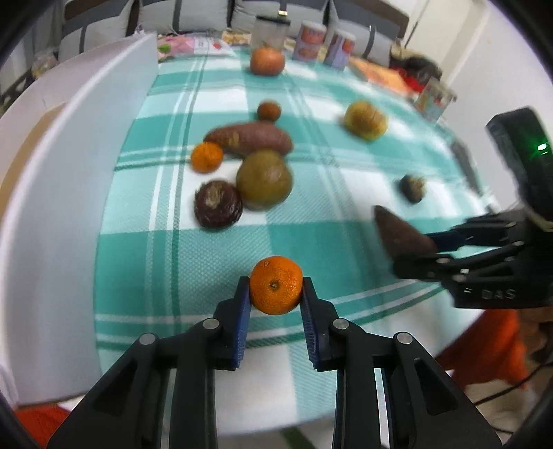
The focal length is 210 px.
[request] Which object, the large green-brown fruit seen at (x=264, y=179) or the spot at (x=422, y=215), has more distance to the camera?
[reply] the spot at (x=422, y=215)
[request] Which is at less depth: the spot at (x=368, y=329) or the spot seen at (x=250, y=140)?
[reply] the spot at (x=368, y=329)
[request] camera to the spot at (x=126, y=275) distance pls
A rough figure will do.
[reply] approximately 14 cm
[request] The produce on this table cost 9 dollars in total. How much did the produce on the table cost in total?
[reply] The produce cost 9 dollars in total.
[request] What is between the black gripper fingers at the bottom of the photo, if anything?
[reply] A round orange fruit
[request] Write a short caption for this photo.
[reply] Robot grippers sorting produce on a table
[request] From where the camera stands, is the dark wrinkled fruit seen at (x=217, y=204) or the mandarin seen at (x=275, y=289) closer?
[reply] the mandarin
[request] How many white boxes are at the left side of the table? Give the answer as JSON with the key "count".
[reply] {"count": 1}
